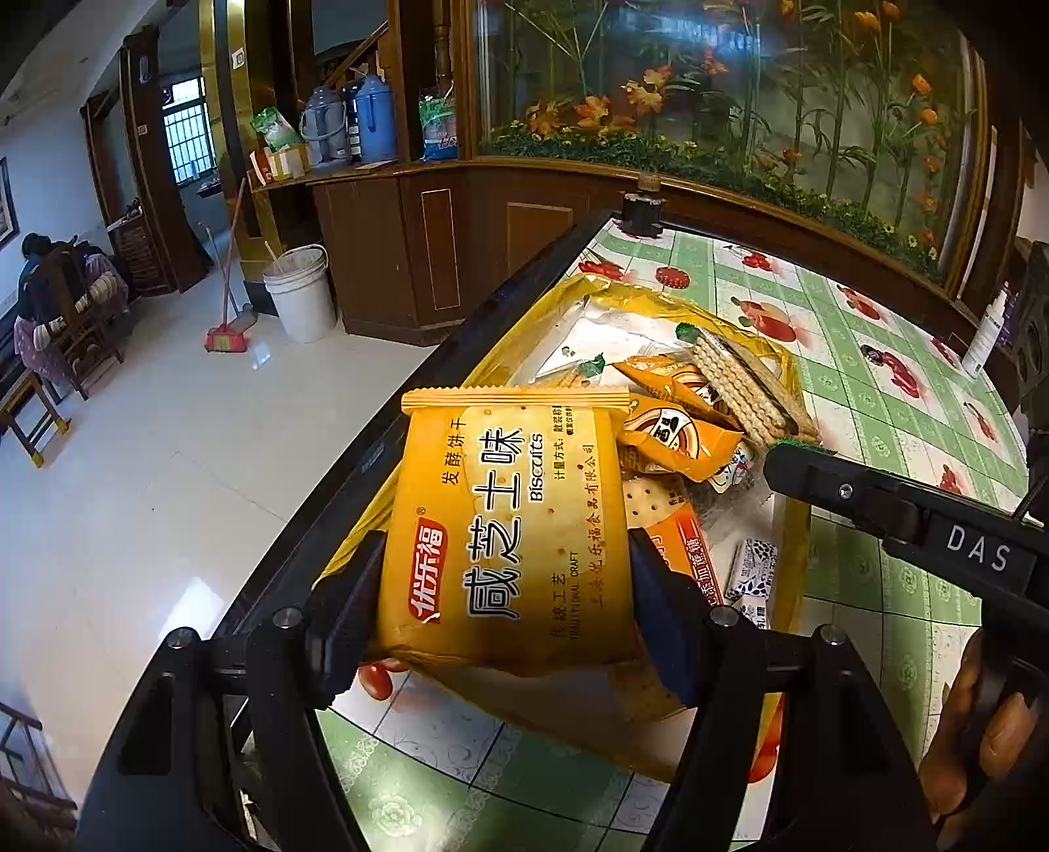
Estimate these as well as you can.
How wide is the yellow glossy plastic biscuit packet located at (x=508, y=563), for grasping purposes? I'd say 0.064 metres.
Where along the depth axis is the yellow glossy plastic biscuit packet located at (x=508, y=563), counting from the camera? About 0.098 metres.
